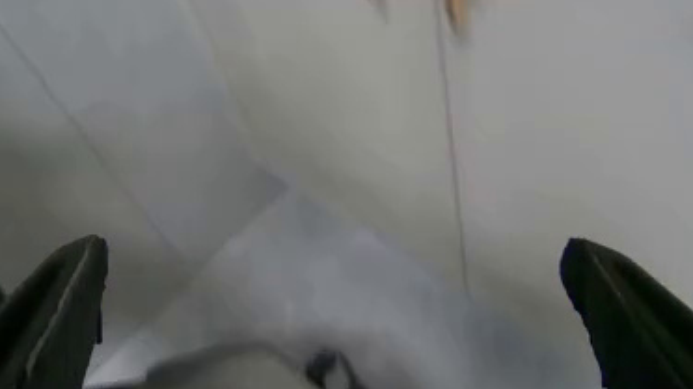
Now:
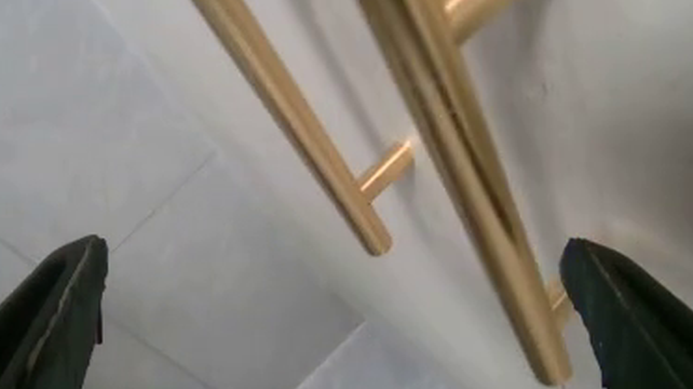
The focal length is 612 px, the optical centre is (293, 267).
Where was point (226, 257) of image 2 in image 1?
[188, 118]
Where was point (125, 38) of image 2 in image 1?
out of view
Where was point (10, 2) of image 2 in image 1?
out of view
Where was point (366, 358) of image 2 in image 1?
[284, 224]
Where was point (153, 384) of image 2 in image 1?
[120, 222]
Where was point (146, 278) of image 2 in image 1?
[128, 123]
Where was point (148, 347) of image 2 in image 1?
[121, 186]
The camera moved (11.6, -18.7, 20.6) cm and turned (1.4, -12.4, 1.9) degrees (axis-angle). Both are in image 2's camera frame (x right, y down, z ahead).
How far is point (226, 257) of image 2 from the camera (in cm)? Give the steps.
Match in image 1: (188, 118)
Lens distortion: small
With the camera's turn undone = (188, 118) rotated by (-1.4, 12.4, -1.9) degrees = (317, 137)
Parallax in y = 137 − 257 = -120 px
Pixels from centre = 137 − 267 = -130 px
Depth = (focal length × move down − pixels from centre × move ahead) ÷ parallax = (612 × (-18.7) − (-130) × 20.6) ÷ (-120) = (-11444.4 − (-2678)) ÷ (-120) = -8766.4 ÷ (-120) = 73.1 cm
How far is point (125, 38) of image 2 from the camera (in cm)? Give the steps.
Match in image 1: out of view, so can't triangulate
Estimated depth ≈ 54.0 cm
